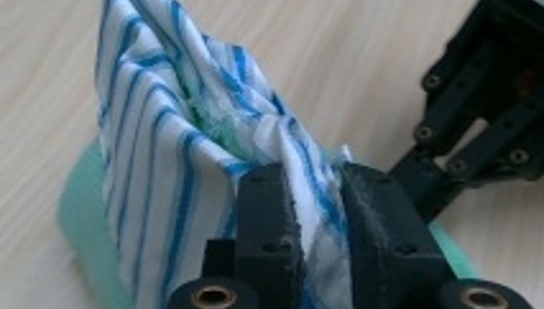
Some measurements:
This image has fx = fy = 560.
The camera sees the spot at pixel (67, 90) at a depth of 11 inches.
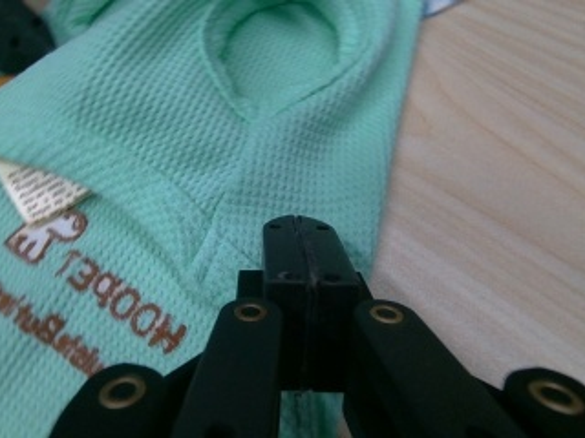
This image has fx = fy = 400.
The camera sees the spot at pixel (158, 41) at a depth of 5 inches.
